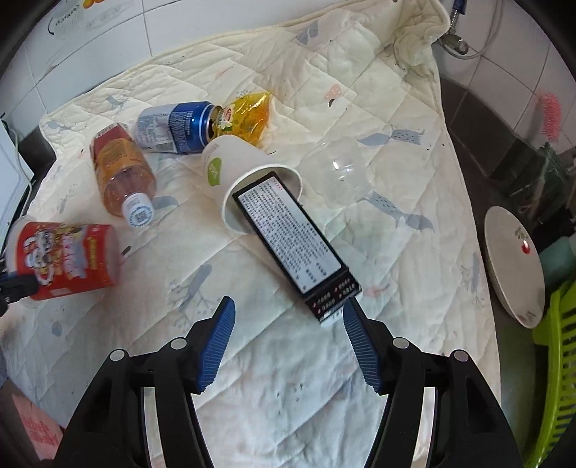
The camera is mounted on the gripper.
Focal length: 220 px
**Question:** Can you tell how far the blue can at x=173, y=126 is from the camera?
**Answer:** 205 mm

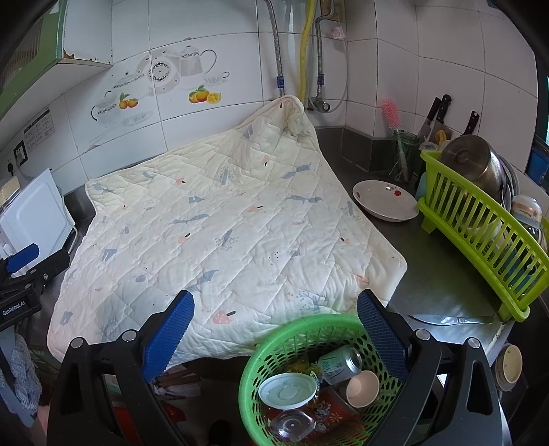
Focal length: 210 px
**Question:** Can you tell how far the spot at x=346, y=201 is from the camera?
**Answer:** 485 mm

